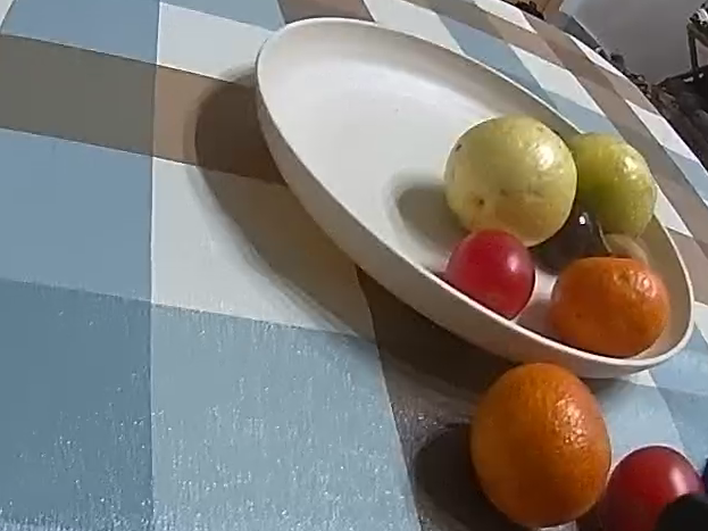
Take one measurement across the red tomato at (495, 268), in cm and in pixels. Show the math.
True size: about 3.1 cm
Endpoints: (458, 245), (532, 292)
Size in the image = sqrt((532 - 458)^2 + (292 - 245)^2) = 88 px
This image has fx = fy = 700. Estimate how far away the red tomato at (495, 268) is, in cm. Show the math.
Distance from the camera = focal length * true size / size in the image = 700 * 3.1 / 88 = 24.7 cm
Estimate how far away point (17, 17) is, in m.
0.29
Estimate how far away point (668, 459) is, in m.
0.20
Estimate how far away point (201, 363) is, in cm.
19.9
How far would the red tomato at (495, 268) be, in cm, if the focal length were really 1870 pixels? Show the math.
Distance from the camera = focal length * true size / size in the image = 1870 * 3.1 / 88 = 65.9 cm
